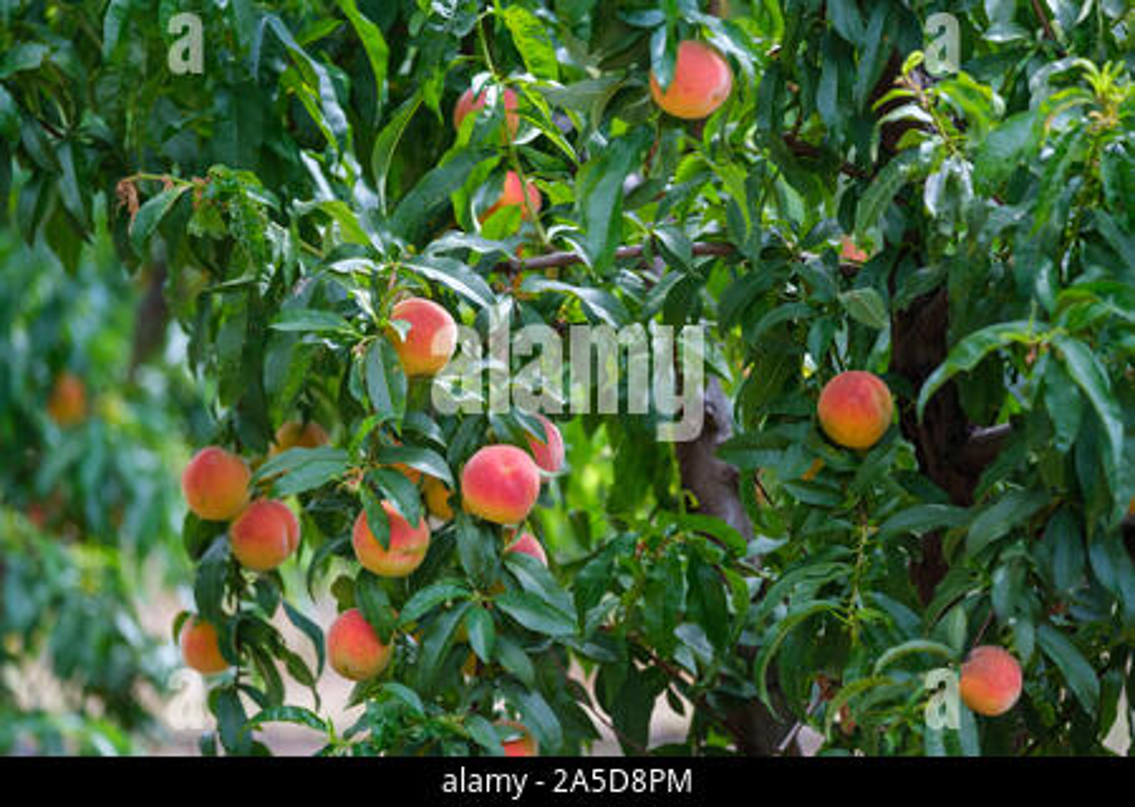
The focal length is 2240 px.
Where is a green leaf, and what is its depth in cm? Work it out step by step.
Location: (1093, 389)
Endpoints: (1068, 336), (1121, 460)
Size in the image = √((1121 - 1068)² + (460 - 336)²) = 135 px
Actual size ≈ 10.5 cm
Distance = focal length × actual size / size in the image = 2240 × 10.5 / 135 = 174.2 cm
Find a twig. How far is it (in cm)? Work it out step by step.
Location: (578, 258)
Endpoints: (498, 266), (732, 245)
Size in the image = √((732 - 498)² + (266 - 245)²) = 235 px
Actual size ≈ 23.1 cm
Distance = focal length × actual size / size in the image = 2240 × 23.1 / 235 = 220.2 cm
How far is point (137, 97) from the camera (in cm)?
254.1
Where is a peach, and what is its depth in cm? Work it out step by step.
Location: (500, 485)
Endpoints: (462, 490), (538, 477)
Size in the image = √((538 - 462)² + (490 - 477)²) = 77 px
Actual size ≈ 7.1 cm
Distance = focal length × actual size / size in the image = 2240 × 7.1 / 77 = 206.5 cm
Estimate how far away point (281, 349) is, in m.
2.075
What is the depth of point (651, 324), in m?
2.227
